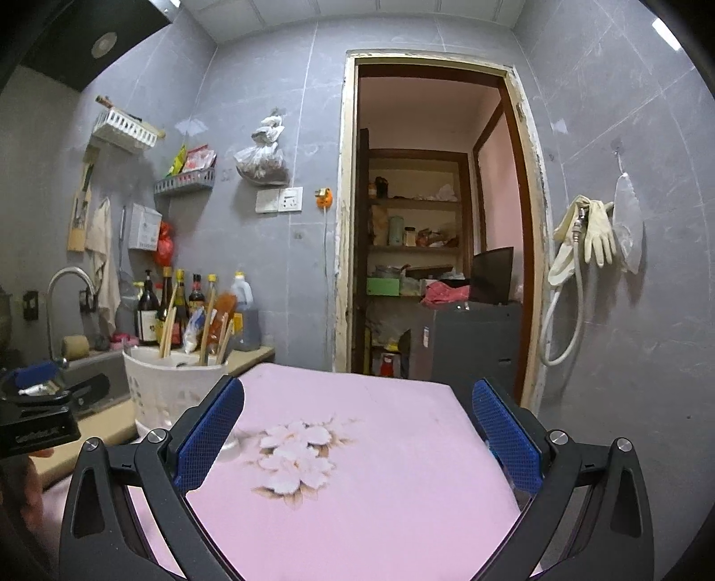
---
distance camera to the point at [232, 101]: 898 mm
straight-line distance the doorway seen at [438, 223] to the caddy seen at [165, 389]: 2207 mm
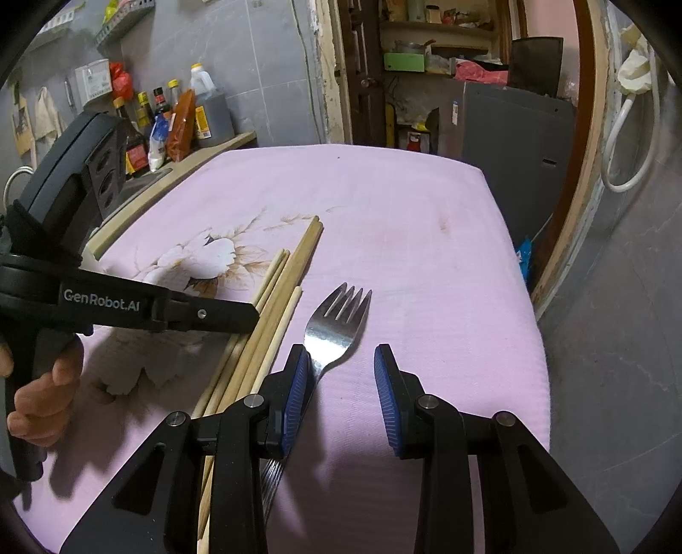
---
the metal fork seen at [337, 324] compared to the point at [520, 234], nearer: the metal fork seen at [337, 324]
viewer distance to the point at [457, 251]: 181 mm
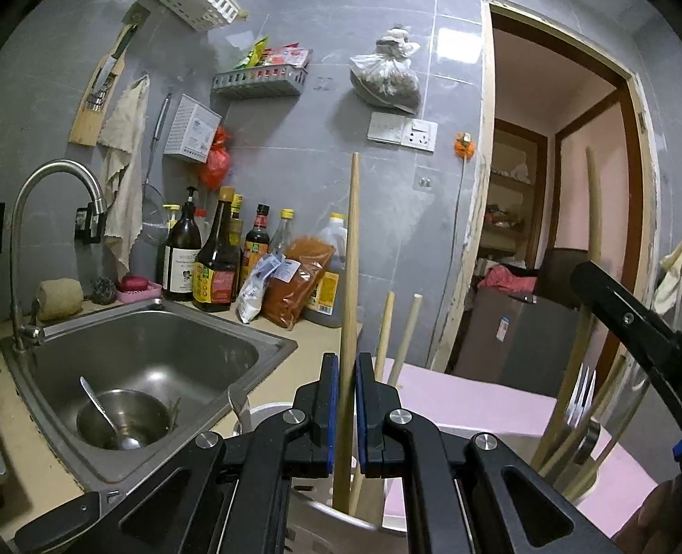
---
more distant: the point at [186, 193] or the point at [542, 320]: the point at [542, 320]
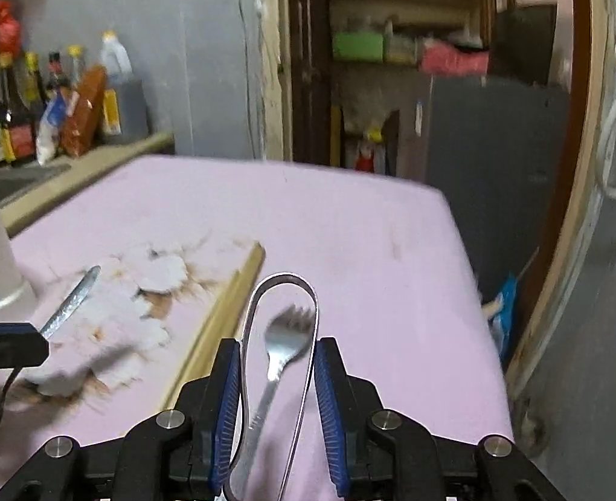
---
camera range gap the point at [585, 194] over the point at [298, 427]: 486 mm
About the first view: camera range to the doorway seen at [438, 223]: 2132 mm
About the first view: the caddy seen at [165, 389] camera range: 265 mm
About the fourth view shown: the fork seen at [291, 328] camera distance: 225 mm
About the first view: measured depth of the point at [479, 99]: 1466 mm
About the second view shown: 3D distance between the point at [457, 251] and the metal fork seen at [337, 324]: 110 mm
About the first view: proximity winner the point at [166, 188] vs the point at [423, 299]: the point at [166, 188]
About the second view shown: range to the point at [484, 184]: 276 mm
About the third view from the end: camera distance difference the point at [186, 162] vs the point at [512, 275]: 342 mm
